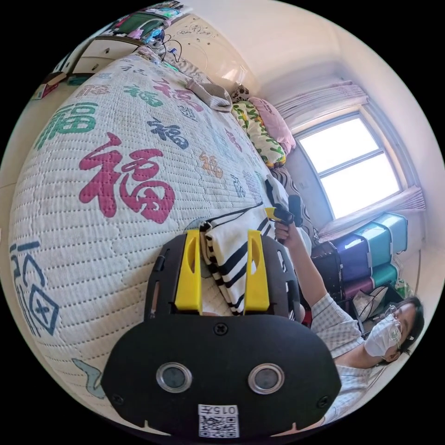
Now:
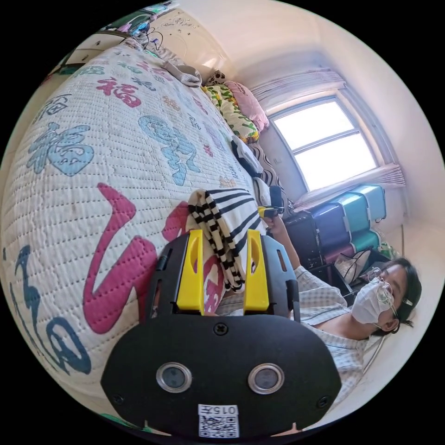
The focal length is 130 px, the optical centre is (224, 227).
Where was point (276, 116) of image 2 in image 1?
[302, 135]
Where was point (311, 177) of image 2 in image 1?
[336, 203]
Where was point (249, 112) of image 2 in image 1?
[277, 134]
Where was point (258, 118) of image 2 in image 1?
[286, 141]
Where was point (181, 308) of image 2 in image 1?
on the gripper
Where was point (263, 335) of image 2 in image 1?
on the gripper
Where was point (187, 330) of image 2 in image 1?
on the gripper
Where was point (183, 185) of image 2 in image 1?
hidden
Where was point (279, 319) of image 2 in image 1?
on the gripper
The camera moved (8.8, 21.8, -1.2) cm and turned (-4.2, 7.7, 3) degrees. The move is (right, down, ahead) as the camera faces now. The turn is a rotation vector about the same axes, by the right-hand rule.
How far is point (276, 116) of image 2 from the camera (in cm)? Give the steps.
Same point in image 1: (302, 135)
Lens distortion: too large to triangulate
Depth ≈ 167.8 cm
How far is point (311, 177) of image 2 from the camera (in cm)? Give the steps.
Same point in image 1: (336, 203)
Lens distortion: too large to triangulate
Depth ≈ 172.1 cm
